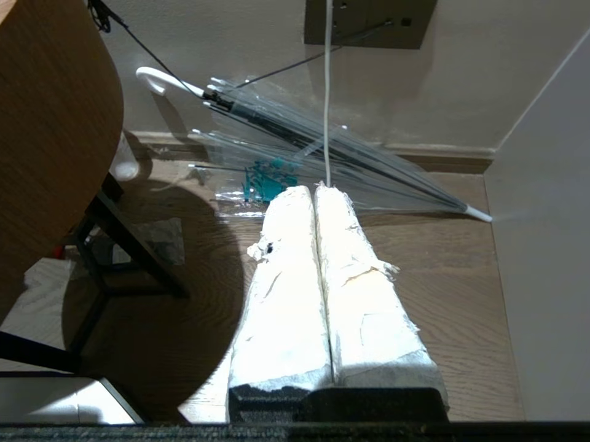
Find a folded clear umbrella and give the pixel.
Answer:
[313,141]

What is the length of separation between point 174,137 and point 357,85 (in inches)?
15.28

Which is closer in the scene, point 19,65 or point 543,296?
point 19,65

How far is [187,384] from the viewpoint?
67.2cm

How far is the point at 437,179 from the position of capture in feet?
2.876

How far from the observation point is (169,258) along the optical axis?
0.766 meters

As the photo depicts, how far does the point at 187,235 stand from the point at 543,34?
68.3cm

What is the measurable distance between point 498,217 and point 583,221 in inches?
9.58

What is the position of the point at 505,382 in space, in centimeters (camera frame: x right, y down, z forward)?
(37.0, 28.6, 70.8)

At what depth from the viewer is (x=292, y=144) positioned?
2.347ft

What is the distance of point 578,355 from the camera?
55.7 centimetres

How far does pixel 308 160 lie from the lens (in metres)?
0.719

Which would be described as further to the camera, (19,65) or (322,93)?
(322,93)

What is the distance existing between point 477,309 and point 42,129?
75.1cm

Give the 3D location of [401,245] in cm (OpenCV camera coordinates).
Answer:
(21.2, 5.0, 80.7)

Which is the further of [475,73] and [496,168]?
[496,168]

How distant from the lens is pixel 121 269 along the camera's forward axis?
73.4cm

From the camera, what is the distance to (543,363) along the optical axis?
0.635m
